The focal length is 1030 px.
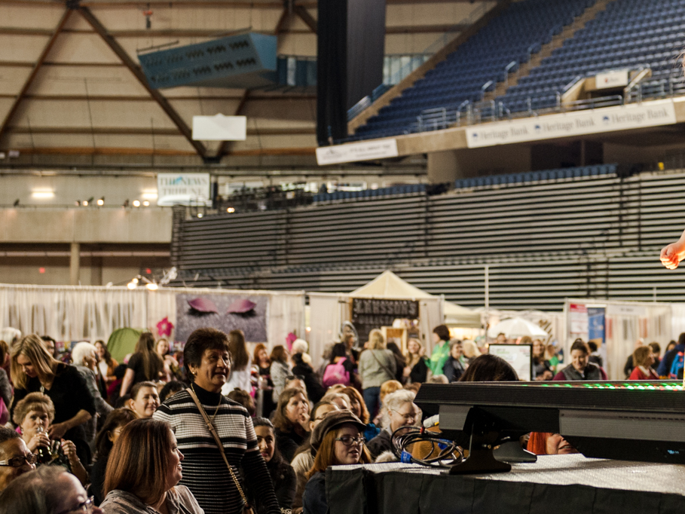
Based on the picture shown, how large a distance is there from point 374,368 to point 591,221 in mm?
12723

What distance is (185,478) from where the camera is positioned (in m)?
3.91

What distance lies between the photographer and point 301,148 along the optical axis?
104ft

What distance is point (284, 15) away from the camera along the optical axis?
1130 inches

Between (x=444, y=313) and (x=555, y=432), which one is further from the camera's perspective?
(x=444, y=313)

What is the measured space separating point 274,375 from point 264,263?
1906 cm

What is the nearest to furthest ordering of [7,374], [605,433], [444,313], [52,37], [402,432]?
[605,433]
[402,432]
[7,374]
[444,313]
[52,37]

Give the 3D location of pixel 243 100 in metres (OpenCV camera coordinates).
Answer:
(-2.96, -4.70, 31.10)

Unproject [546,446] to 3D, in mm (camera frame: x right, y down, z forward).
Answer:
(717, 665, 3601)

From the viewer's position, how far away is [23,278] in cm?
3319

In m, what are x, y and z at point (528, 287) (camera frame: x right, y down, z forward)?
(4.03, 0.66, 22.16)

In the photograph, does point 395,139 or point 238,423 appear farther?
point 395,139

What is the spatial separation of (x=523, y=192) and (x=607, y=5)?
572 centimetres

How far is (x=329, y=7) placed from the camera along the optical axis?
2427 centimetres

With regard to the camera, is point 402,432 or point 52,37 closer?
point 402,432

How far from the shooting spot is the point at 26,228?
31877 millimetres

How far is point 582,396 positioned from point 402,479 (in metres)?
0.42

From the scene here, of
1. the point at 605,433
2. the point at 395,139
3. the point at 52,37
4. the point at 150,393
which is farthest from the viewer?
the point at 52,37

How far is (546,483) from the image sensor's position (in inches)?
75.1

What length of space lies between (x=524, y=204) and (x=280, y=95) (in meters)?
11.0

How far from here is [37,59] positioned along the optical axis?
29763 mm

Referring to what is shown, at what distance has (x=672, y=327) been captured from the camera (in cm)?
1692

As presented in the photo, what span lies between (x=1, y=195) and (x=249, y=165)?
25.7ft
